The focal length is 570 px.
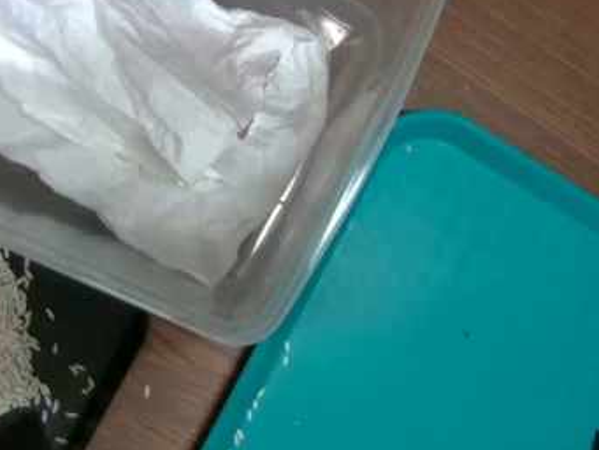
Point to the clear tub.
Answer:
(315, 185)

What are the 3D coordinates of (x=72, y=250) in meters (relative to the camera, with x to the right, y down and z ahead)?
(-0.103, 0.012, 0.263)

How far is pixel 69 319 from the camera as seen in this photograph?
308 mm

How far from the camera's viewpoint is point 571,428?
35.7cm

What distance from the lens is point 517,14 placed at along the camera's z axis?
348mm

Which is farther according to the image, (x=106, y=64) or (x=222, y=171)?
(x=222, y=171)

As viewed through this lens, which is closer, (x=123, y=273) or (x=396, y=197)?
(x=123, y=273)

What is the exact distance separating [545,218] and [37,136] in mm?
291

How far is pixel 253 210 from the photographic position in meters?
0.306

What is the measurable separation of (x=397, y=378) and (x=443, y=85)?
0.585 ft

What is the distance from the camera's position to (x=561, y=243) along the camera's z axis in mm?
352

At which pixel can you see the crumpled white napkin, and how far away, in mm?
[148,115], 254 mm

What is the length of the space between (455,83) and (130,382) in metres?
0.256

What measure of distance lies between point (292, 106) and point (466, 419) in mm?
216

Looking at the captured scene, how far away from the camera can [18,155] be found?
0.933 feet

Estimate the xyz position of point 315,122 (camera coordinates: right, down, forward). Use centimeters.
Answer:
(0.9, -5.5, 30.8)

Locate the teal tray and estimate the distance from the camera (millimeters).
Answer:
(497, 359), 347 millimeters

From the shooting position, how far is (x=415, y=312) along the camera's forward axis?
1.111ft

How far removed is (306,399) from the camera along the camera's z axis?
1.084ft

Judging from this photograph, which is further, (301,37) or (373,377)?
(373,377)
